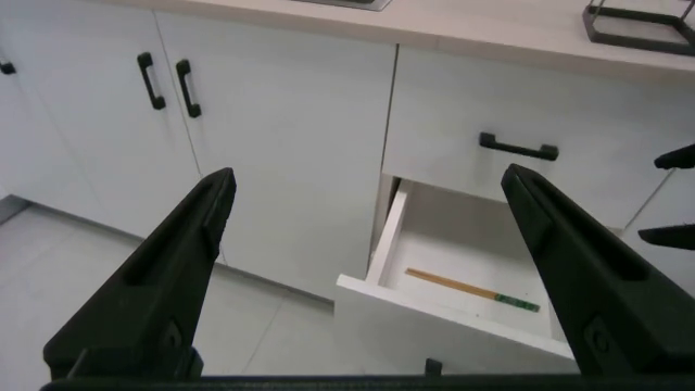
What's the camera's distance to the spot at x=530, y=328, in cm? Answer in JSON. Answer: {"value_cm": 60.0}
Measure the spot at x=47, y=278 to the spot at x=628, y=85, straight line. I need it in cm. Answer in JSON. Answer: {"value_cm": 134.5}
Can you tell how far the spot at x=457, y=45 is from the camera, in cm? Answer in JSON. Answer: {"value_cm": 43.3}
At what distance from the camera does the spot at x=620, y=301 appear, in cm? Answer in JSON. Answer: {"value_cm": 7.4}
